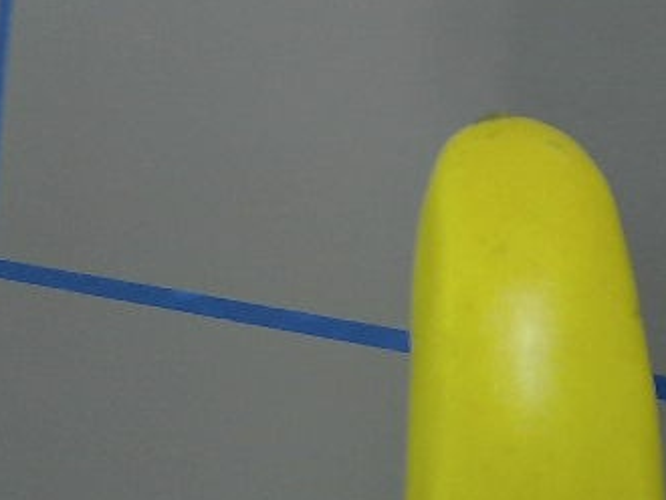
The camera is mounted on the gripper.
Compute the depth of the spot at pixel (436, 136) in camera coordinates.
The camera is 41.2 centimetres from the spot at pixel (436, 136).
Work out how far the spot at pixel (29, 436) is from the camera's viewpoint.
50.1 centimetres or so.
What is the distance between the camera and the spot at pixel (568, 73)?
The camera is 38.8 centimetres from the spot at pixel (568, 73).
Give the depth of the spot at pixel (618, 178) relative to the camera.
37.7 centimetres from the camera.
